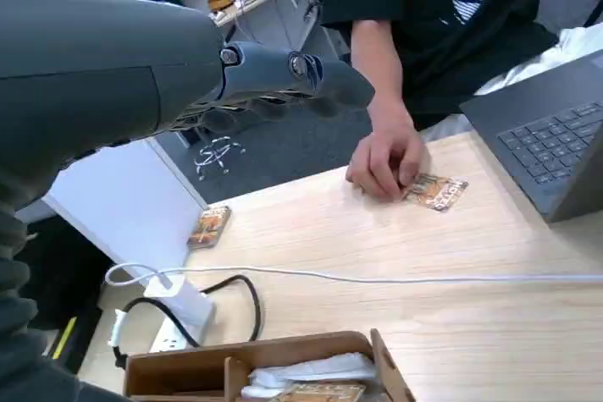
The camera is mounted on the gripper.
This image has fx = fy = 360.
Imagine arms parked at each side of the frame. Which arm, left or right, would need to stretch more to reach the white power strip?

right

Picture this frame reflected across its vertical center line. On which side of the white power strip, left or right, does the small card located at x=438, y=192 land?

left

